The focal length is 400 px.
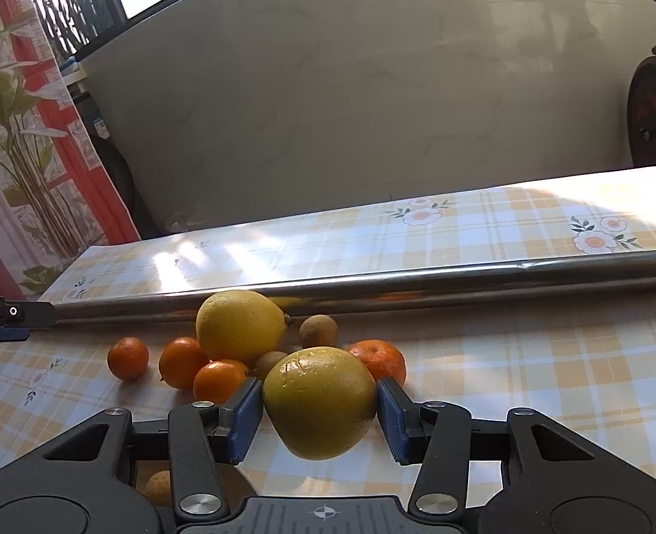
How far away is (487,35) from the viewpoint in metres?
1.053

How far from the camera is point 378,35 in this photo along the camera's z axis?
3.750ft

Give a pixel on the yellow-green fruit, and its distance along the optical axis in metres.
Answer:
[320, 403], 0.120 metres

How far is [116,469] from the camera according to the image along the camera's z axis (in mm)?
60

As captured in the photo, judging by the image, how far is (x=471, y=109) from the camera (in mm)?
1209

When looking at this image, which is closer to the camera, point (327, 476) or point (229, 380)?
point (327, 476)

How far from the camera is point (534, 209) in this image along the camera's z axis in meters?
0.348

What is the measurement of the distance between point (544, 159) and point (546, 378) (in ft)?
4.210

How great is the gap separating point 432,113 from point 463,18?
0.351 metres

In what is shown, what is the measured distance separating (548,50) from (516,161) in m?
0.419

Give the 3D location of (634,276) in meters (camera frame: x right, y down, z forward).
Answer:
(0.208, 0.003, 0.215)

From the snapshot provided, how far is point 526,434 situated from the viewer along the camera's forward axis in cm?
7.4

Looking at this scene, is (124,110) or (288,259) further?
(124,110)

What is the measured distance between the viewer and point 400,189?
1.441 metres

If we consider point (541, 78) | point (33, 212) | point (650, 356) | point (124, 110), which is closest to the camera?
point (650, 356)

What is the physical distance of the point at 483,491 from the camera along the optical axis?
6.32 inches

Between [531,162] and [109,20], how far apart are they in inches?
73.01

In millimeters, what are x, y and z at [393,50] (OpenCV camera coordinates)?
(215, -705, 1164)
